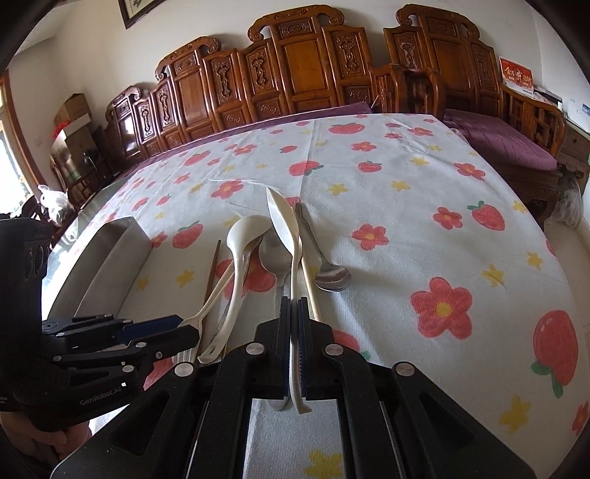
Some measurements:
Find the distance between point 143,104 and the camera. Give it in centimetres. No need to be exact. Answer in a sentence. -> Point 143,104 is at a depth of 112 cm.
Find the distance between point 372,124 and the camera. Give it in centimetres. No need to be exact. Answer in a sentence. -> Point 372,124 is at a depth of 43 cm.
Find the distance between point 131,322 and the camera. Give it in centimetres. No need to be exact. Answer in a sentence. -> Point 131,322 is at a depth of 14 cm.
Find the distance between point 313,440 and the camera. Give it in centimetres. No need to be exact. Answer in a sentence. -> Point 313,440 is at a depth of 10 cm.
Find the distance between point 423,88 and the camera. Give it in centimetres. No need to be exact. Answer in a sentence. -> Point 423,88 is at a depth of 55 cm.
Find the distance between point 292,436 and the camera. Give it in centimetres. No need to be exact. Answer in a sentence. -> Point 292,436 is at a depth of 11 cm.
